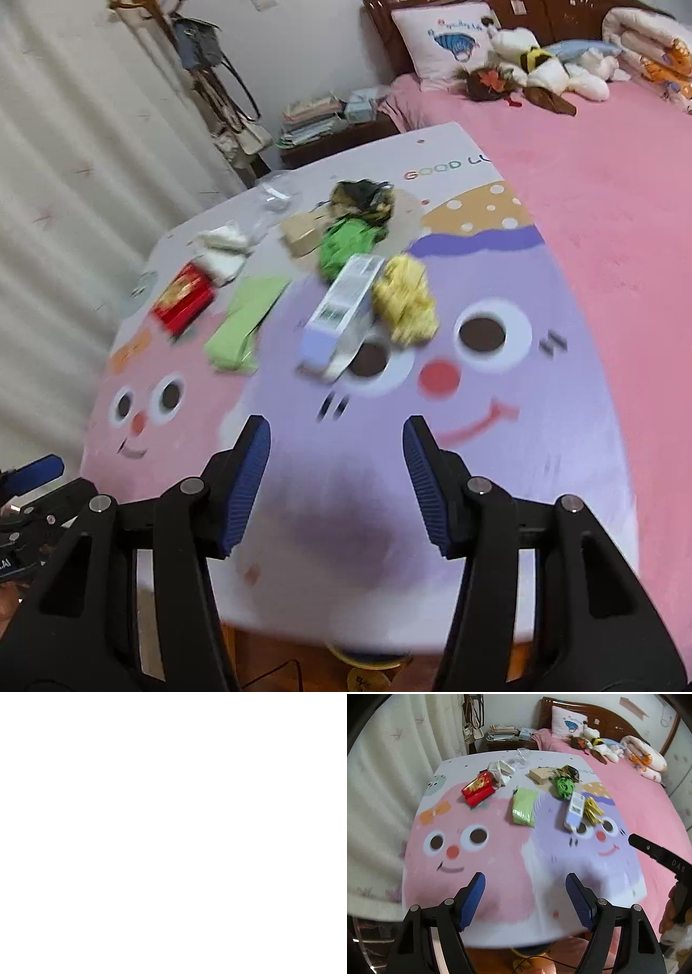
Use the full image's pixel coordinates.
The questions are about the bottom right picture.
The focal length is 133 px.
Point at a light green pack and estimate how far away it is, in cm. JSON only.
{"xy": [523, 806], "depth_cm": 33.7}
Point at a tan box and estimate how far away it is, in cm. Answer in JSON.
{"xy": [540, 776], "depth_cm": 39.6}
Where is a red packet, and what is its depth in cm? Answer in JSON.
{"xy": [478, 788], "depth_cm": 34.5}
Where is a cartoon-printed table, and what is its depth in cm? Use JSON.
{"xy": [498, 866], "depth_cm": 28.3}
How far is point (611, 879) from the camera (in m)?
0.28
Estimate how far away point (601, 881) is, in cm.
28.0
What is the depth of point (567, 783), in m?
0.37
